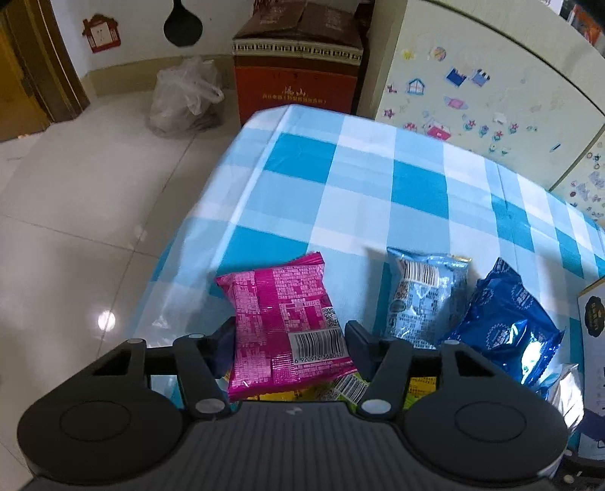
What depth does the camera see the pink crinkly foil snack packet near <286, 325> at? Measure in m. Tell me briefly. Close to 0.139 meters.
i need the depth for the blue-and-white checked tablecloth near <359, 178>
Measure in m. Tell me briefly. The camera is 0.225 meters from the blue-and-white checked tablecloth near <359, 178>.
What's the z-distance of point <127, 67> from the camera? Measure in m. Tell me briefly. Looks like 0.655 meters.
